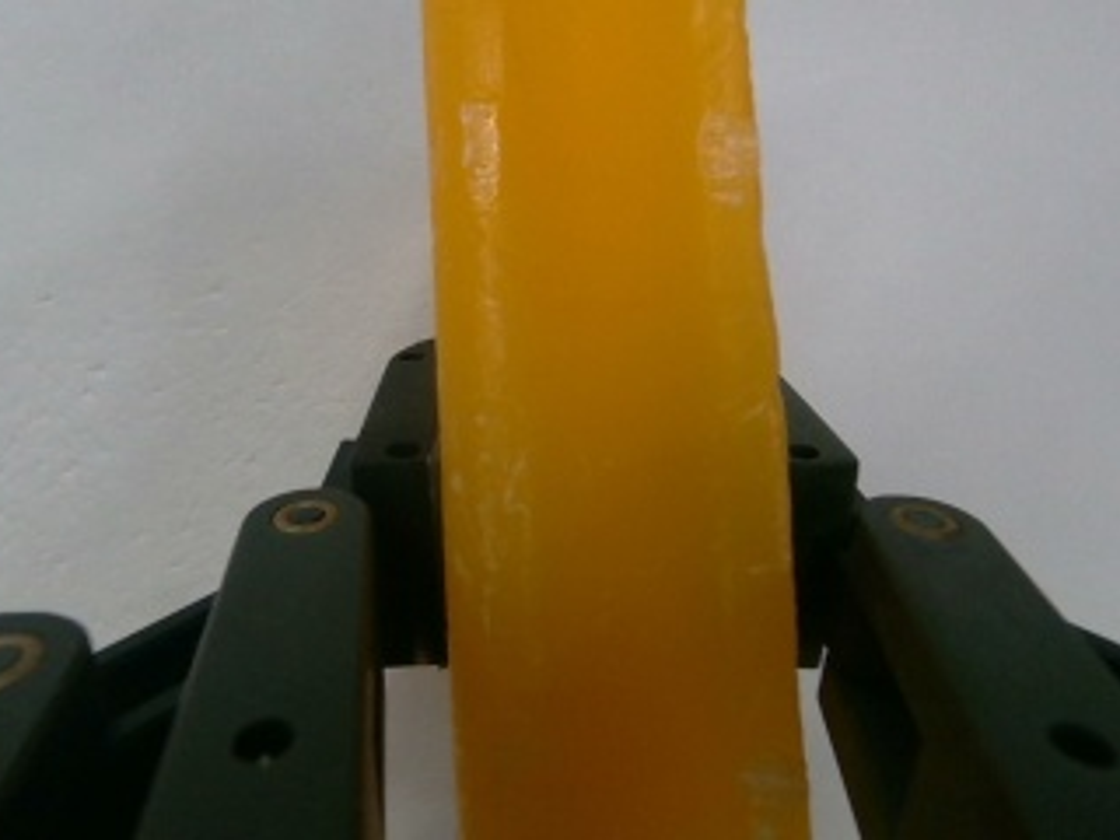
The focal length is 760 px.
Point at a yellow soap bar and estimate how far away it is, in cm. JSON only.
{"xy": [610, 418], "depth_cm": 7.3}
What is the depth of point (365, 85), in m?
0.134
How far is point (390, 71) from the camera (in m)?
0.135
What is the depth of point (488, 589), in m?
0.071
